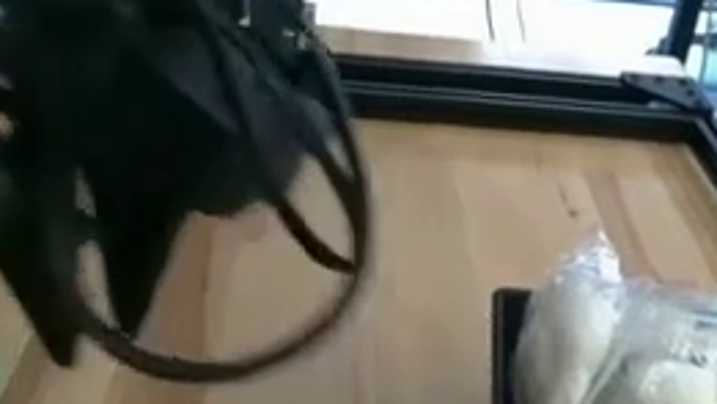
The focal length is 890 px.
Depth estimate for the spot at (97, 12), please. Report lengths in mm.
About 279 millimeters from the camera.

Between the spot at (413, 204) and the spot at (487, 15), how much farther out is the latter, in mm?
The spot at (487, 15) is 2799 millimeters farther back.

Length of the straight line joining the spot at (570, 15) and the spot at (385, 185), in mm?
Around 3076 millimeters.

